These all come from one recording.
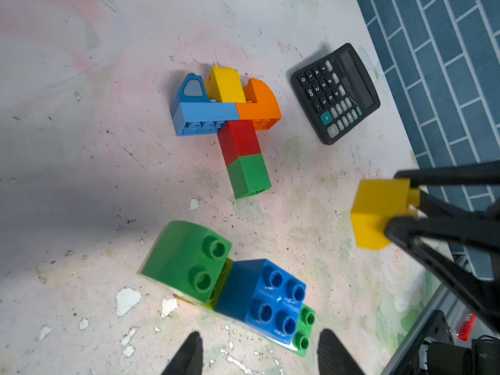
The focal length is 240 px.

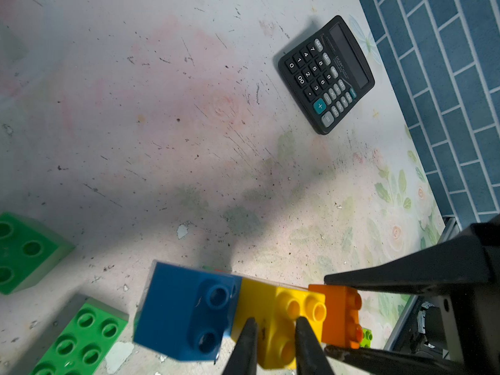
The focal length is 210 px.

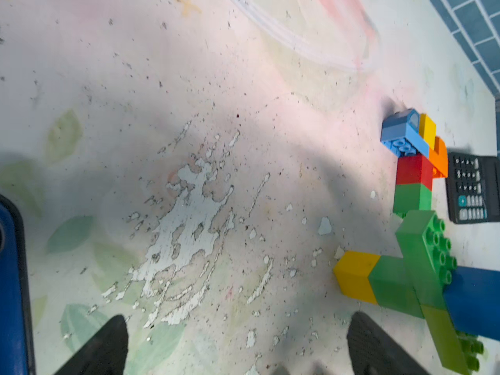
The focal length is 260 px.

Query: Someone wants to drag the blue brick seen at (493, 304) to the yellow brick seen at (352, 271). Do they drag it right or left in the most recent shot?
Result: left
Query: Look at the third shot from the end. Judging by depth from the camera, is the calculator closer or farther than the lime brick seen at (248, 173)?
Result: farther
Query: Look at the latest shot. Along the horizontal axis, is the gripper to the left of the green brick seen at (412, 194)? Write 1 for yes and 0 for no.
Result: 1
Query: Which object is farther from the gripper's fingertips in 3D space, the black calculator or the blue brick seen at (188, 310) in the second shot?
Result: black calculator
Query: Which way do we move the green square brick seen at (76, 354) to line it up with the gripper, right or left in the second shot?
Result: right
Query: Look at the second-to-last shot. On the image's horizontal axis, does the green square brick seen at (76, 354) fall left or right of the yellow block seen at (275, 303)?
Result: left
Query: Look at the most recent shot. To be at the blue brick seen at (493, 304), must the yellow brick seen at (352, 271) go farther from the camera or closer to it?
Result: closer
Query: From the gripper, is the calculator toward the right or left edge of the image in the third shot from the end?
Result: right
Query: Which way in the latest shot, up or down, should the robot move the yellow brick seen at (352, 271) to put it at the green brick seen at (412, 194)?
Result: up
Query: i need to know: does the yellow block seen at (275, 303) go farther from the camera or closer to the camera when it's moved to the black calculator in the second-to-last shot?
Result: farther
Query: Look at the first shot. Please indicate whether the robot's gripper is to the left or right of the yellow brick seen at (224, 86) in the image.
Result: right
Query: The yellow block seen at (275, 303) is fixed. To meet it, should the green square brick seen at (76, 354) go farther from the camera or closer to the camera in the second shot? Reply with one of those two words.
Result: closer
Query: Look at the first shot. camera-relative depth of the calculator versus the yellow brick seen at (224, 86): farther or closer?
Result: farther
